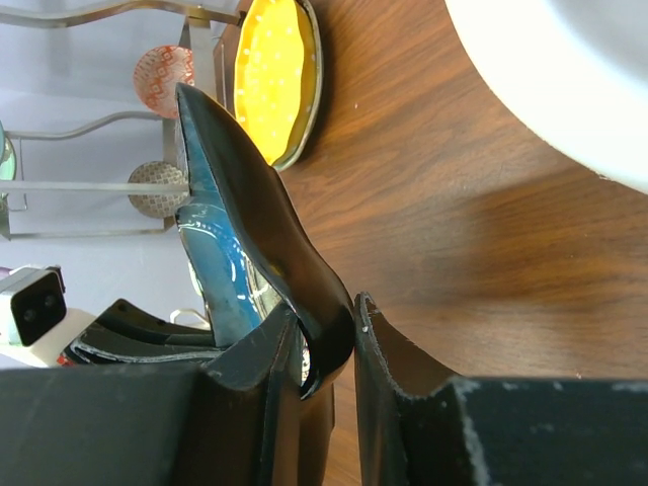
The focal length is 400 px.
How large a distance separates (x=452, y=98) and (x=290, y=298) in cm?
22.2

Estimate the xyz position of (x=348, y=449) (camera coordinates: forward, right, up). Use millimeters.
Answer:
(436, 18, -220)

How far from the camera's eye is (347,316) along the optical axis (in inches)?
5.43

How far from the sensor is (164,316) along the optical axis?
0.883 m

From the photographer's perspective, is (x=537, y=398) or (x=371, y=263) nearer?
(x=537, y=398)

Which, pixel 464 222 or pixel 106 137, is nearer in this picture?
pixel 464 222

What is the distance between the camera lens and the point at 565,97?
0.079m

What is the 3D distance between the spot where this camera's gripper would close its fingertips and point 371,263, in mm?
230

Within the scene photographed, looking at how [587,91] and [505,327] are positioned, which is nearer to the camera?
[587,91]

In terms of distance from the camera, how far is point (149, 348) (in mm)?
279

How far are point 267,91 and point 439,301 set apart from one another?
328 millimetres

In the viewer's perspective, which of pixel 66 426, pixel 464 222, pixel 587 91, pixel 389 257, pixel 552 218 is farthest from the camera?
pixel 389 257

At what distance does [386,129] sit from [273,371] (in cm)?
30.0

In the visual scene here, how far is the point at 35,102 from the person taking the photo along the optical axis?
791 millimetres

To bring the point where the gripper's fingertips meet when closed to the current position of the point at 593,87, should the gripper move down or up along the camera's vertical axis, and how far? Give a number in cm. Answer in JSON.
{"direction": "up", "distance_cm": 4.9}

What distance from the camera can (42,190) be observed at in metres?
0.443

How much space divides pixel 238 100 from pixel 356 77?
219mm

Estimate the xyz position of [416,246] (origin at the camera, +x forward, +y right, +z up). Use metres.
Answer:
(0.324, 0.069, 0.002)

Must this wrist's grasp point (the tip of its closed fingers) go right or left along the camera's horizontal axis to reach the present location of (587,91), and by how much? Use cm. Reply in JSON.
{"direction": "right", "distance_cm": 5.1}

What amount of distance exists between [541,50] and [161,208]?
81.8 cm

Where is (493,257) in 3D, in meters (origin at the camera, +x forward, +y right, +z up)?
(0.264, 0.108, -0.006)

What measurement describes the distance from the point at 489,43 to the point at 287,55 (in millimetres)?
388

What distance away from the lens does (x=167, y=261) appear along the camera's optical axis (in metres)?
0.896

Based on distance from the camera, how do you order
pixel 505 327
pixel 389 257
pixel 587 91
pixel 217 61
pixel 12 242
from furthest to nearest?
pixel 12 242 > pixel 217 61 > pixel 389 257 > pixel 505 327 > pixel 587 91

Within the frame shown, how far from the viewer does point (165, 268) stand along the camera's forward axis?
0.892 m

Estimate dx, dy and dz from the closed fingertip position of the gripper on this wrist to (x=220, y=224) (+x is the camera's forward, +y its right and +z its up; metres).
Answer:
(0.020, -0.046, 0.029)

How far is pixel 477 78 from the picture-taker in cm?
26.3
